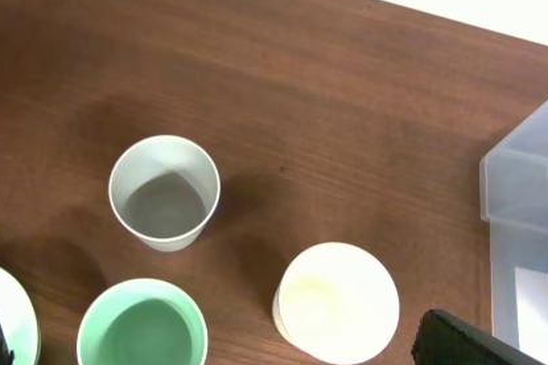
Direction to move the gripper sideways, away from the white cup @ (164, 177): right.
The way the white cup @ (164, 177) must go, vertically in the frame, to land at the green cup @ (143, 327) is down.
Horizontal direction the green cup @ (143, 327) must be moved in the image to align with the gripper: right.
